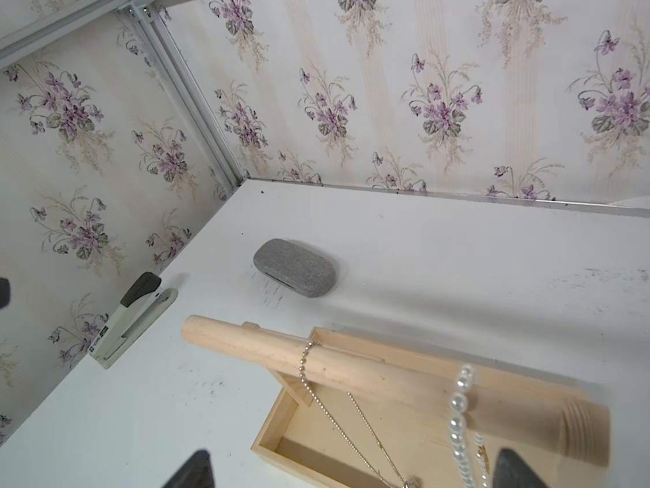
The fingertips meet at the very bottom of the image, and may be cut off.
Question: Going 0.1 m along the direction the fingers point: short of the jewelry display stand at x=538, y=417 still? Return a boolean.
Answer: false

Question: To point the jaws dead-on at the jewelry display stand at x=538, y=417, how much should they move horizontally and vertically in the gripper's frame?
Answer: 0.076 m to the right; 0.037 m down

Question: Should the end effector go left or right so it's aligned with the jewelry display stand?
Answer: right

